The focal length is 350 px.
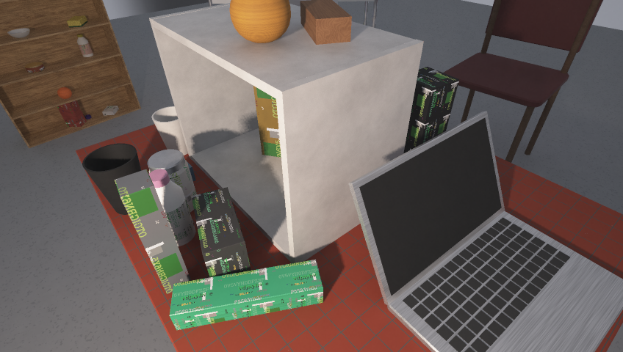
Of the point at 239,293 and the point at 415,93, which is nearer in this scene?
the point at 239,293

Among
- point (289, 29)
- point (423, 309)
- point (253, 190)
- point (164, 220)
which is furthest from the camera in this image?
point (253, 190)

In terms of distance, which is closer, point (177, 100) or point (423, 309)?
point (423, 309)

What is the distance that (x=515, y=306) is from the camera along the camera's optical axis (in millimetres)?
482

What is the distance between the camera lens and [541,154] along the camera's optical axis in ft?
6.227

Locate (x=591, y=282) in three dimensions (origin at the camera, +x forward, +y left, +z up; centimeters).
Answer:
(51.0, -40.9, -15.6)

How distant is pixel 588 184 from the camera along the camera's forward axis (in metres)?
1.697

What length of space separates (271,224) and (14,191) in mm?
1795

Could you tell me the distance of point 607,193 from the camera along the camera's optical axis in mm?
1645

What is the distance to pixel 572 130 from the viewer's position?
2.079 m

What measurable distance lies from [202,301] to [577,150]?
218.8cm

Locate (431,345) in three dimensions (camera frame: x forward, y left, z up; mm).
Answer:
(443, -153, -215)

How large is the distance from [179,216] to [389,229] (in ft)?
1.078

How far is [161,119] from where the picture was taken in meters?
0.784

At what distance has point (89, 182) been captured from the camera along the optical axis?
176.9 cm

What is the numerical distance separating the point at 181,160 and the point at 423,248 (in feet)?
1.369

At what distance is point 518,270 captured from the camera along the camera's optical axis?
529 mm

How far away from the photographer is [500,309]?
479mm

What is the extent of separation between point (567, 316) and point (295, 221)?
1.275ft

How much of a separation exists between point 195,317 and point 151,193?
7.00 inches

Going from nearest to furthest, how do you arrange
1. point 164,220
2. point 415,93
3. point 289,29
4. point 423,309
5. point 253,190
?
point 164,220
point 423,309
point 289,29
point 415,93
point 253,190

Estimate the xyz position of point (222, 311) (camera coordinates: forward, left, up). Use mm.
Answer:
(469, 119, -182)

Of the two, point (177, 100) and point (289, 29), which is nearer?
point (289, 29)
